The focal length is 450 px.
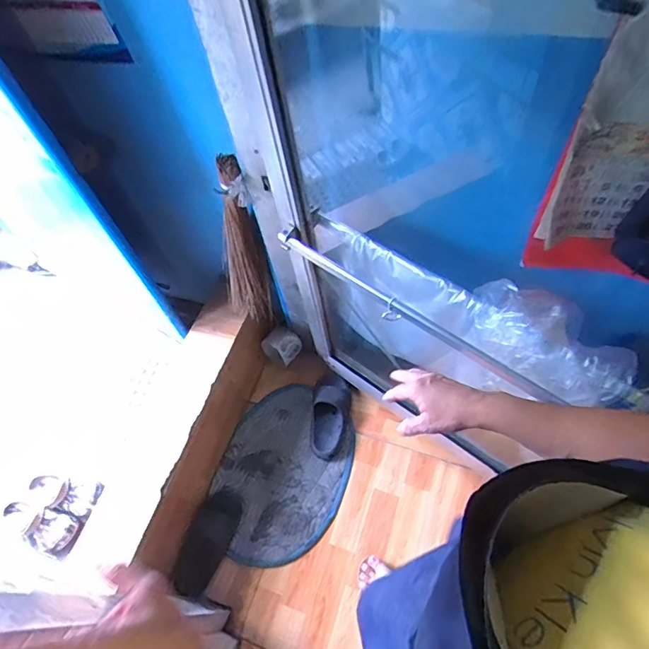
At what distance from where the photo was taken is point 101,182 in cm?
128.9

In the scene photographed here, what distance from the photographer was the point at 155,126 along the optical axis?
1.045m

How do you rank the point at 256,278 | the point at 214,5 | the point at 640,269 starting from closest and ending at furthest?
the point at 214,5, the point at 640,269, the point at 256,278

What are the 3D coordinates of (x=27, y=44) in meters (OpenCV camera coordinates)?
(-0.638, -0.600, 0.969)

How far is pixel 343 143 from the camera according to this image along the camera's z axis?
7.386 feet

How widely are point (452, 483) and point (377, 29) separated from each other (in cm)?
187.2

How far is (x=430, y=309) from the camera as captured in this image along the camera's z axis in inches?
36.33

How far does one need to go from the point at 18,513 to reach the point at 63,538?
19.7 centimetres

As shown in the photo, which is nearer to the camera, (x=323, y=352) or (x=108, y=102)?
(x=108, y=102)

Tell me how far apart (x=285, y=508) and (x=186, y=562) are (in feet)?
1.008

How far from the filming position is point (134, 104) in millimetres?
1009

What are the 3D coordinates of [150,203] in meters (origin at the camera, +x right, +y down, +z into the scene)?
(-0.516, -0.360, 1.341)

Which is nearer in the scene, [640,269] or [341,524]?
[640,269]

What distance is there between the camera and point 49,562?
1305 mm

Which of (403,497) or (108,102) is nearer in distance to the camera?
(108,102)

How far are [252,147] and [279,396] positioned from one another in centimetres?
86.8

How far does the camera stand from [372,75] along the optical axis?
2114 mm

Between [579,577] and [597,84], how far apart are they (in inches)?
26.23

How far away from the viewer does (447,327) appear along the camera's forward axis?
0.918m

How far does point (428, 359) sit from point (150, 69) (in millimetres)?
887

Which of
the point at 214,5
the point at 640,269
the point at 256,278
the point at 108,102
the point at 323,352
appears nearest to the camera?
the point at 214,5

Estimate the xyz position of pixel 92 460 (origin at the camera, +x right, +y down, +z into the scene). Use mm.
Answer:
(-745, 437, 1449)

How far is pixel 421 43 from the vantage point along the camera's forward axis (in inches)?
69.76
